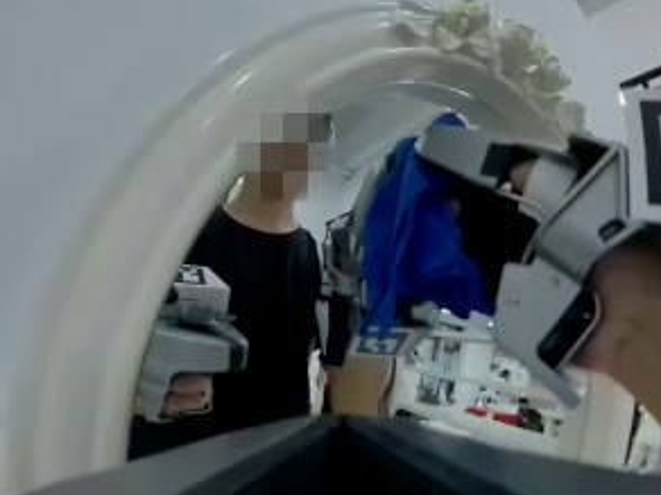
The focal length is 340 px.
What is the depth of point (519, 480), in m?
0.06
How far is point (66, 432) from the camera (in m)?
0.11
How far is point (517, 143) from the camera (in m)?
0.16
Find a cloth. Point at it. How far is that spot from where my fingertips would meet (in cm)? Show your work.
Where the fingertips would meet: at (354, 404), depth ≈ 11.0 cm
Cloth: at (417, 256), depth ≈ 21.9 cm
Ahead = object depth - fingertip depth = 21.9 - 11.0 = 10.9 cm
Right of the fingertips ≈ 4.9 cm
Down from the fingertips ≈ -4.8 cm
Distance = √(ahead² + right² + down²) = √(10.9² + 4.9² + (-4.8)²) = 12.9 cm
